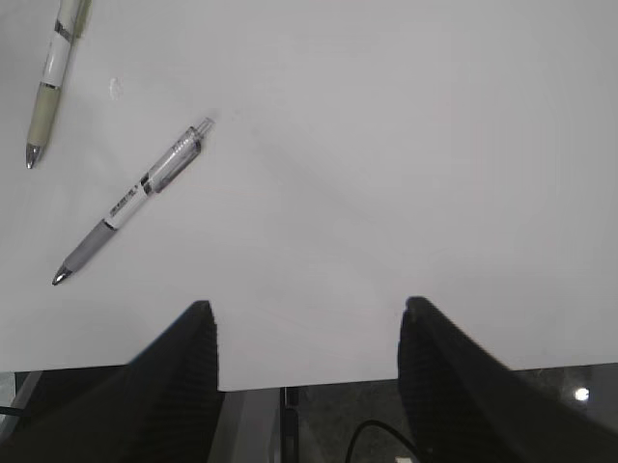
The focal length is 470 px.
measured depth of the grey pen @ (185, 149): 31.2 cm
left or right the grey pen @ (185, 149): Left
